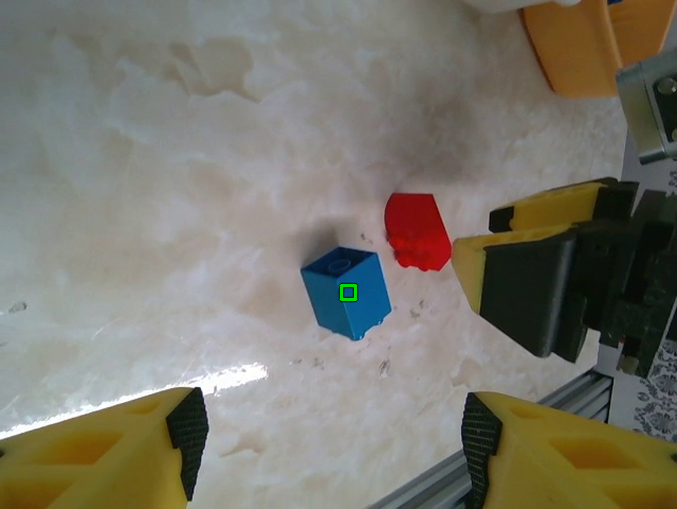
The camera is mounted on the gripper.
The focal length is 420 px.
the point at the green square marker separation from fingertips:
12.4 cm
